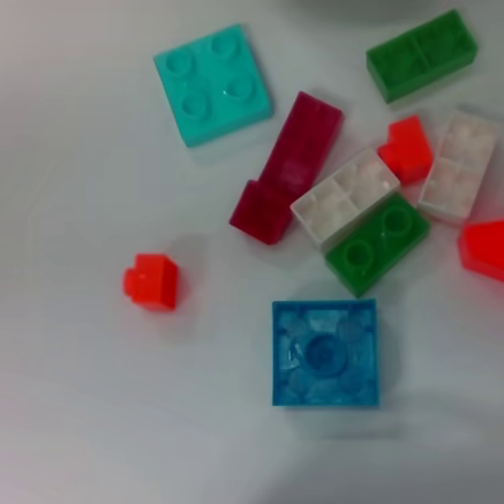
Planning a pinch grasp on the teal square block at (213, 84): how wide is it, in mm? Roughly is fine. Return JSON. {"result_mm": 32}
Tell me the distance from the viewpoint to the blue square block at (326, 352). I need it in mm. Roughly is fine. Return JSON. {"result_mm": 209}
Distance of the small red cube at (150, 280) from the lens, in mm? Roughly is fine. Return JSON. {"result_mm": 214}
